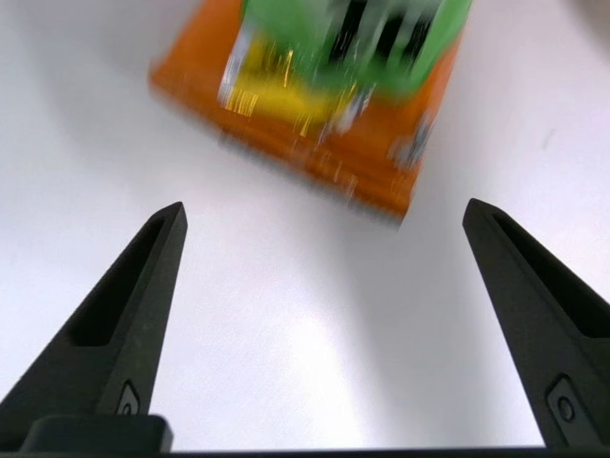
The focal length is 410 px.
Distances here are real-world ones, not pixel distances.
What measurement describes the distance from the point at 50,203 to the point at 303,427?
0.161 meters

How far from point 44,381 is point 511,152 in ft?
0.634

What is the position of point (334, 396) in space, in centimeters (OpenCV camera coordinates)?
(1.5, 8.6, 20.9)

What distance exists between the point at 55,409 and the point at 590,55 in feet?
0.746

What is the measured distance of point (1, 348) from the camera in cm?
18.5

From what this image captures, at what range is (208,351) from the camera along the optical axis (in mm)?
192

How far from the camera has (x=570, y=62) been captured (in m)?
0.181

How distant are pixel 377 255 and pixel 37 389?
0.150m

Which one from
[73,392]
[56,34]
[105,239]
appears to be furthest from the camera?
[105,239]

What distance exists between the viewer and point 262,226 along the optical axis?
0.180 metres

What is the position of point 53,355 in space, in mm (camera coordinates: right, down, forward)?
(-44, 22, 71)

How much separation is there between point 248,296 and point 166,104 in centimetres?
9.0

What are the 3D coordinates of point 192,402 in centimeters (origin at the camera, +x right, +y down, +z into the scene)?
(-5.5, 8.5, 19.8)

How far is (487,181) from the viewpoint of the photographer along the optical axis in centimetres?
19.1

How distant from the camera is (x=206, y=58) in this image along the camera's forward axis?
161mm

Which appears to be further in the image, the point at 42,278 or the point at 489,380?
the point at 489,380

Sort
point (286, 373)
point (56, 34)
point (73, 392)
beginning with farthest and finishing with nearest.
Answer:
point (286, 373)
point (56, 34)
point (73, 392)

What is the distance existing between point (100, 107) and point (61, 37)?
2.8 cm

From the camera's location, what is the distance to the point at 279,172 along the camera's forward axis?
0.179 metres

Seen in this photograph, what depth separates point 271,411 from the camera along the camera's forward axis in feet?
0.680

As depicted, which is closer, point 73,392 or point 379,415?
point 73,392

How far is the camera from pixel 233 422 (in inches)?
8.10
